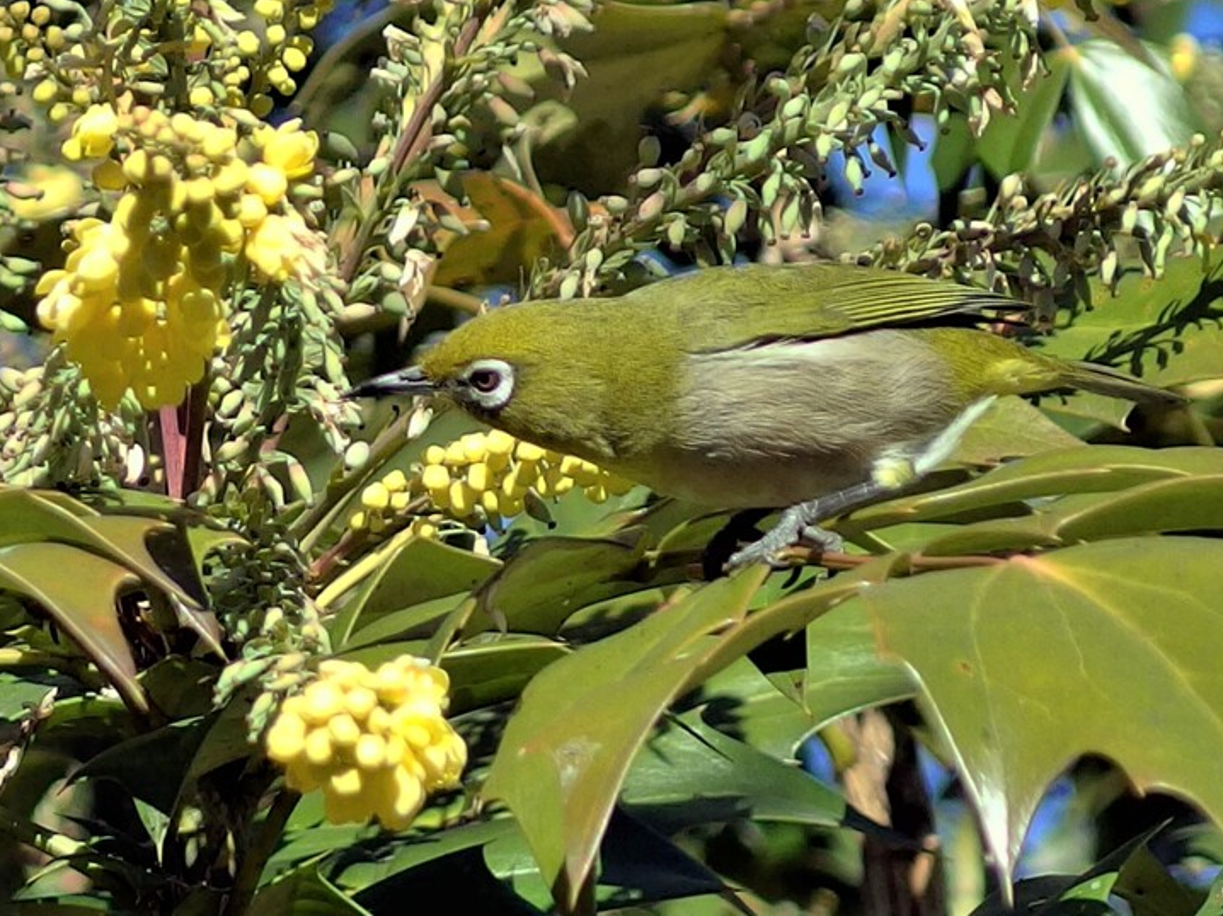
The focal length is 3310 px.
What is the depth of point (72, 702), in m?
0.421
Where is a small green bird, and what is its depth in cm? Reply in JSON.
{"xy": [748, 383], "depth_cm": 50.2}
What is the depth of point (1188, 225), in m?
0.428
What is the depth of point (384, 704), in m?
0.356
